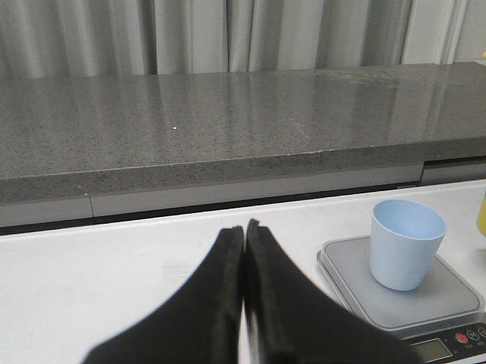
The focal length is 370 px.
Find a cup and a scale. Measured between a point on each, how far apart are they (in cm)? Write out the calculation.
Cup: pixel (407, 229), depth ≈ 42.9 cm
Scale: pixel (437, 316), depth ≈ 38.9 cm
Offset across the image ≈ 8.5 cm
Depth offset = 42.9 − 38.9 = 4.0 cm
Distance = √(offset across the image² + depth offset²) = √(8.5² + 4.0²) = 9.4 cm
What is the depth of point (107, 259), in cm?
52.2
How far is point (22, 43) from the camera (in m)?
1.013
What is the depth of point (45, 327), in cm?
42.2
